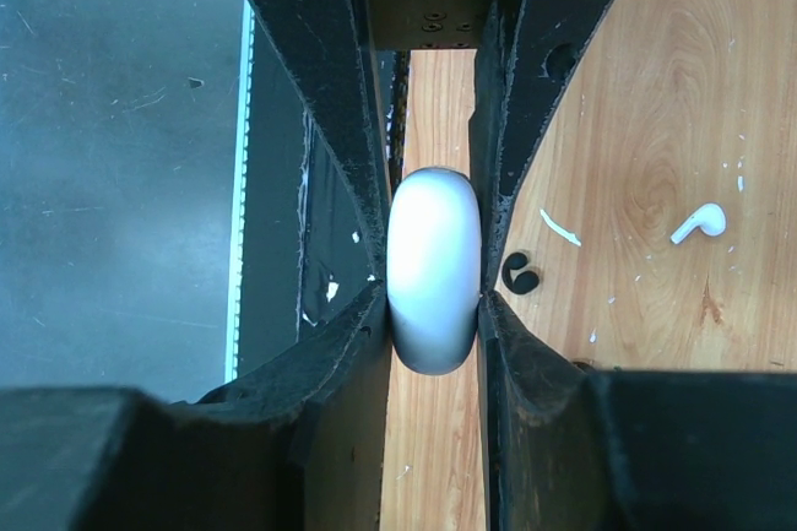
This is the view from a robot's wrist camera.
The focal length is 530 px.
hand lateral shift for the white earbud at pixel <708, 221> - right by 148 millimetres
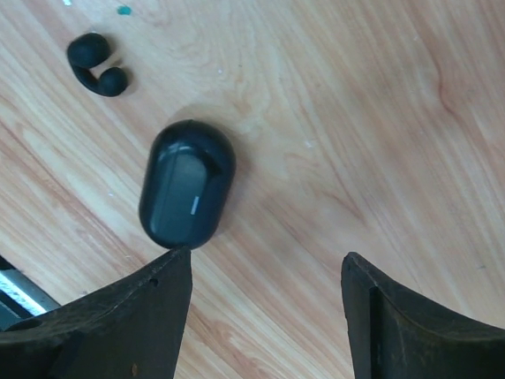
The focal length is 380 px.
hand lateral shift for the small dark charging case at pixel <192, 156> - left by 33 millimetres
